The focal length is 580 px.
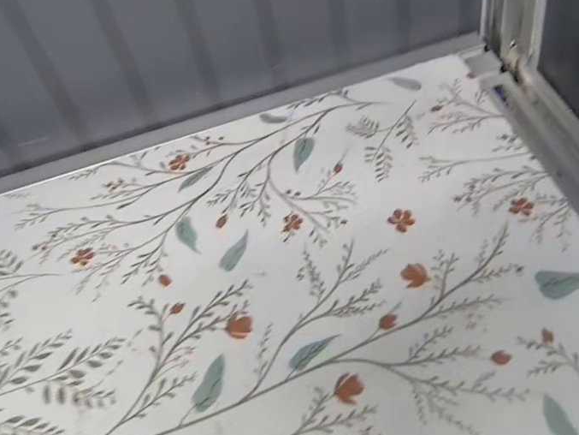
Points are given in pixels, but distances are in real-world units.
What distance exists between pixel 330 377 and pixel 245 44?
0.264 meters

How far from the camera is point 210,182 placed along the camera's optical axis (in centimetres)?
41.8

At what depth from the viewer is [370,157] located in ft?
1.322

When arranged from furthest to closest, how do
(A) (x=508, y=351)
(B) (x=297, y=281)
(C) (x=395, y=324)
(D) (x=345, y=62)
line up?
(D) (x=345, y=62), (B) (x=297, y=281), (C) (x=395, y=324), (A) (x=508, y=351)

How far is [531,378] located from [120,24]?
35.3cm

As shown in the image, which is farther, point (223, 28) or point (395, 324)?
point (223, 28)

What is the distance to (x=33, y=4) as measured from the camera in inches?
15.96

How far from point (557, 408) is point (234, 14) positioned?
33.3 cm

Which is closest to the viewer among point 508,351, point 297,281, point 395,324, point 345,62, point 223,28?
point 508,351

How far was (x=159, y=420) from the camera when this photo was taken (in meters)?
0.316

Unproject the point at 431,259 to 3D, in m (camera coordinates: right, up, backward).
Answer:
(0.086, -0.023, -0.341)

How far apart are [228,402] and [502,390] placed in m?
0.142

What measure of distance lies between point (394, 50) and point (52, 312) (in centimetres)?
33.0

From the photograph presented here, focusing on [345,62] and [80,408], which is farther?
[345,62]

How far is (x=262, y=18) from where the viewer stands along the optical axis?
447mm

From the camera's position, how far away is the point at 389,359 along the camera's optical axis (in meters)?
0.309

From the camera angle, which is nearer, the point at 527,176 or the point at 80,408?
the point at 80,408

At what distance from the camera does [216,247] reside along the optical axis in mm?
380

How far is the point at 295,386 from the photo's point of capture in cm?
31.1

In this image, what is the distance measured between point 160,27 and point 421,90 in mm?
203

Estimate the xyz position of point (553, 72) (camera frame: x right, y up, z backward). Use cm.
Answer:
(22.1, 11.4, -46.1)

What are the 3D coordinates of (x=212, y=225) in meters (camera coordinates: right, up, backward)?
(-0.050, -0.004, -0.392)

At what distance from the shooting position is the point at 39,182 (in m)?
0.454
